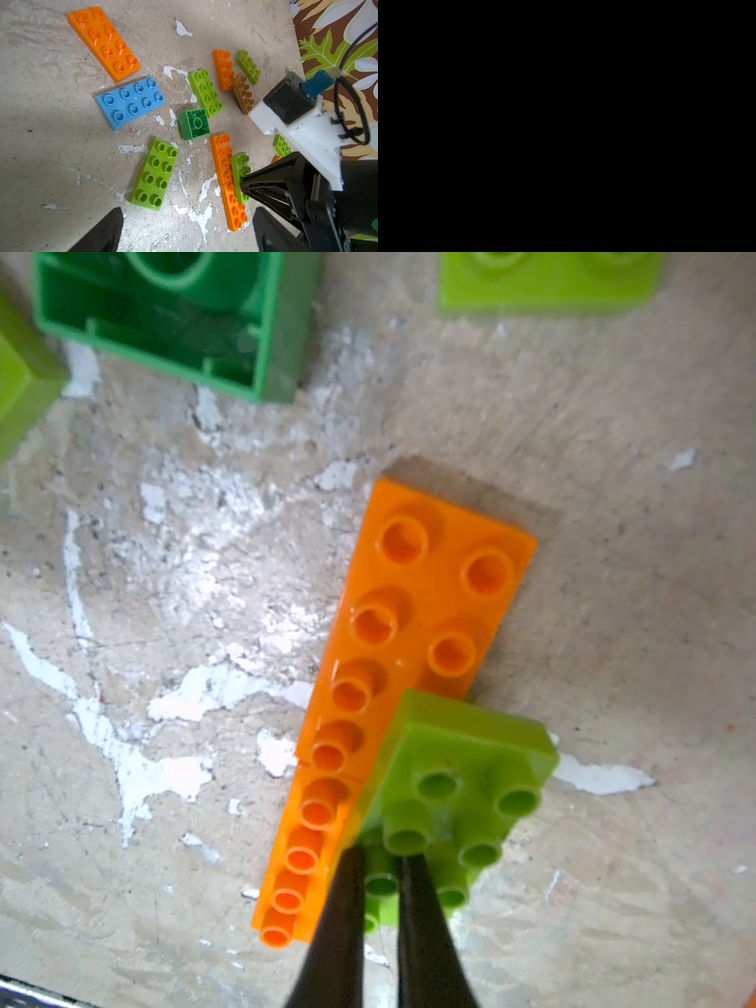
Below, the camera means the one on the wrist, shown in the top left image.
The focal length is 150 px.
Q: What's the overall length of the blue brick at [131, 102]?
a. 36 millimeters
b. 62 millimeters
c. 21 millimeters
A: b
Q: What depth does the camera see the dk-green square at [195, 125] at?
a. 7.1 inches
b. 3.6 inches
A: a
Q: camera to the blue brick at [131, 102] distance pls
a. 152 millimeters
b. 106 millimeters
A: a
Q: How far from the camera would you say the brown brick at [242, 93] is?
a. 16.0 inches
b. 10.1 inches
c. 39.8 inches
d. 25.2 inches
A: b
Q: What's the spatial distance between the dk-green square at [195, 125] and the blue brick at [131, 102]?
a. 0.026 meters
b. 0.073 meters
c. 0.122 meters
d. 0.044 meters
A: b
